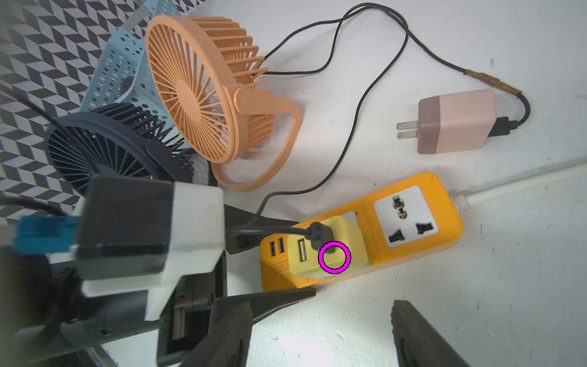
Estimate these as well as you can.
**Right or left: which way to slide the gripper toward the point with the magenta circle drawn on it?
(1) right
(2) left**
(1) right

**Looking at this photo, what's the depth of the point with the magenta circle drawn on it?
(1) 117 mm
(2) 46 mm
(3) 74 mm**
(1) 117 mm

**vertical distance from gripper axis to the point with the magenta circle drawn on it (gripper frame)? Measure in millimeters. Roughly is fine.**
4 mm up.

